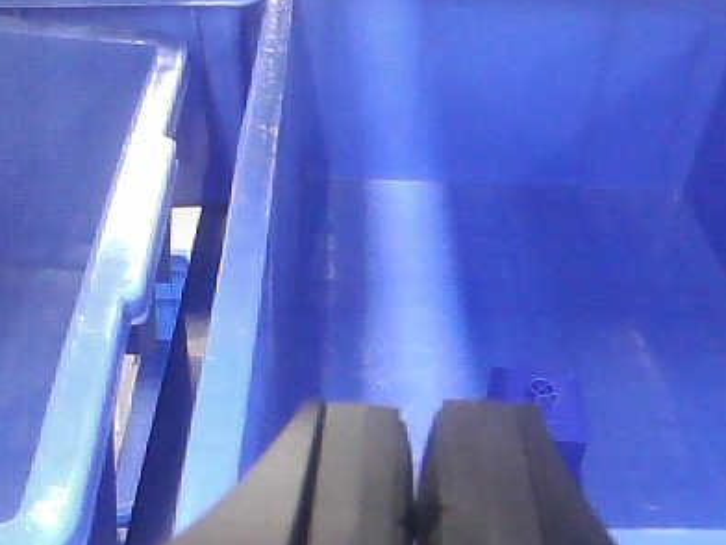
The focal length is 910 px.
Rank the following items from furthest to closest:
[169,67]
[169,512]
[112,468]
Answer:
1. [169,67]
2. [169,512]
3. [112,468]

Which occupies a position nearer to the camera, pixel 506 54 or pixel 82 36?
pixel 82 36

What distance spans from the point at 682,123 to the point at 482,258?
0.187 metres

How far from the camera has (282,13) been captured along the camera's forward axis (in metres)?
0.566

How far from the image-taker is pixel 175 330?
562 millimetres

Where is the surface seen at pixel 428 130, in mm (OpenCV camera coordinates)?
(50, -107, 684)

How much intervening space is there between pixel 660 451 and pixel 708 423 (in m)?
0.040

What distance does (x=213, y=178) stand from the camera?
617mm

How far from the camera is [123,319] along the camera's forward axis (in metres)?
0.353

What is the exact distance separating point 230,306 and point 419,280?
0.961ft

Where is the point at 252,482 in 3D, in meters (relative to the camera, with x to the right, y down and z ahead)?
(-0.012, 0.023, 0.099)

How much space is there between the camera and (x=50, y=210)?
1.938 ft

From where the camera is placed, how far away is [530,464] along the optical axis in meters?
0.103

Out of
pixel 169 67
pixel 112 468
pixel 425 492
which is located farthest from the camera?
pixel 169 67

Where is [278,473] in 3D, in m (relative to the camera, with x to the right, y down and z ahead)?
(-0.009, 0.022, 0.102)

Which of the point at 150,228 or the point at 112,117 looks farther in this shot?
the point at 112,117

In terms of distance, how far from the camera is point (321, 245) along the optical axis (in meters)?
0.653

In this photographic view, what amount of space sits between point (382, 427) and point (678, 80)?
0.611m

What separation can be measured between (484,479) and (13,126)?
523mm

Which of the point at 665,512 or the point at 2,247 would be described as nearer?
the point at 665,512

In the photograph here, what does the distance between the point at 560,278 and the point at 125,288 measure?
35.5 centimetres

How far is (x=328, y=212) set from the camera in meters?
0.685

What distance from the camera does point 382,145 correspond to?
691mm
